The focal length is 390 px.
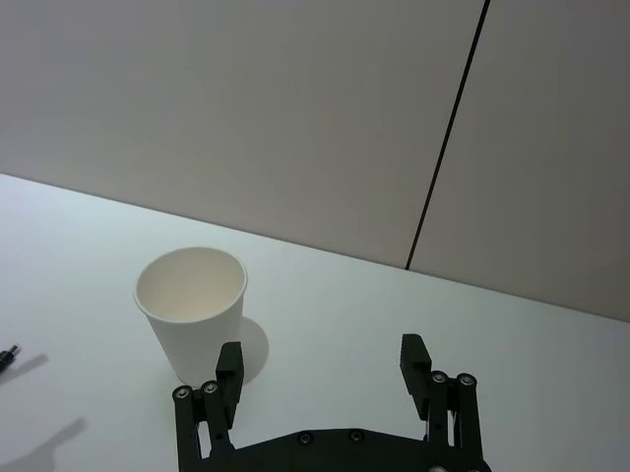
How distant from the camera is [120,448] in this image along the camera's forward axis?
0.335 m

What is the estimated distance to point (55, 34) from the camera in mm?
438

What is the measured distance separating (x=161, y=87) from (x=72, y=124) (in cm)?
16.5

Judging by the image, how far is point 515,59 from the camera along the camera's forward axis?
326 mm

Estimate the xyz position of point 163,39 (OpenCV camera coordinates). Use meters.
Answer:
(-0.158, -0.209, 0.408)

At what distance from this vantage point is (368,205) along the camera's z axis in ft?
1.504

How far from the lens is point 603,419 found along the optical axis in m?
0.368

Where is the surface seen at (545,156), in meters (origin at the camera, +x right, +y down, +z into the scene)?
(0.221, -0.076, 0.366)

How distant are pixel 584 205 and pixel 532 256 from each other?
0.078m

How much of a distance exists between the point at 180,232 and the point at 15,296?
0.201 metres

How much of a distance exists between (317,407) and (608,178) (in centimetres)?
34.8

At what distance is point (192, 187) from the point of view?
523 mm

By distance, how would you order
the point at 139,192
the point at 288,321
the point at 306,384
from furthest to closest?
the point at 139,192 → the point at 288,321 → the point at 306,384

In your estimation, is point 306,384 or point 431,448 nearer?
point 431,448

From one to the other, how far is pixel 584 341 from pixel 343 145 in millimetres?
347

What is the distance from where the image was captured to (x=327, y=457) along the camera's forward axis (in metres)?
0.105

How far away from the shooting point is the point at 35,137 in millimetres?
543

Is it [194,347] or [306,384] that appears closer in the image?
[194,347]

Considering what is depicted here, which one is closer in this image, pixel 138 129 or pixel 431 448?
pixel 431 448

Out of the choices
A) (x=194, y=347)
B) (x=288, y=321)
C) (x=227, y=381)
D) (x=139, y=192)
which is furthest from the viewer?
(x=139, y=192)

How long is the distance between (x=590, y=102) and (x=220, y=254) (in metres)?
0.346

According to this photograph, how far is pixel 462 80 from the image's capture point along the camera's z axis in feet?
1.147

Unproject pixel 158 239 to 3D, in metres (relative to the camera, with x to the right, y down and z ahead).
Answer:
(-0.211, 0.004, 0.529)
